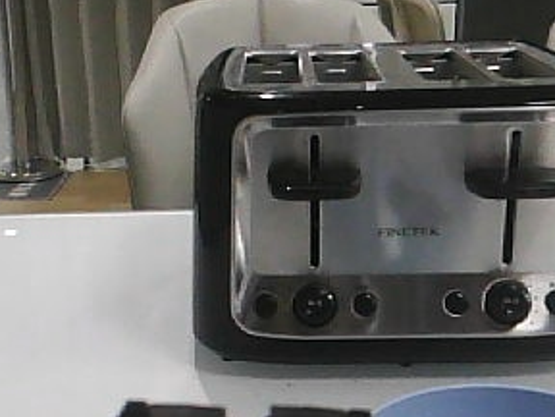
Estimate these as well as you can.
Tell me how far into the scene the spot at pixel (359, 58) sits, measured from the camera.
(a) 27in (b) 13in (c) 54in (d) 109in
a

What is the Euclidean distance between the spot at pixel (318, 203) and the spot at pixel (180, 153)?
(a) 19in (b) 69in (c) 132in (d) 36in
d

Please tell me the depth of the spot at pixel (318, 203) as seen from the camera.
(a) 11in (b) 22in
b

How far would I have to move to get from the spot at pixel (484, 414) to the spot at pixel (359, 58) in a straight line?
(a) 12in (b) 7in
a

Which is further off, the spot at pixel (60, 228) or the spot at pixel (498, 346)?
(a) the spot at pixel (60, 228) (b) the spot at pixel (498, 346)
a

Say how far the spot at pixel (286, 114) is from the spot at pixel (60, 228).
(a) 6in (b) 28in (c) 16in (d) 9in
c

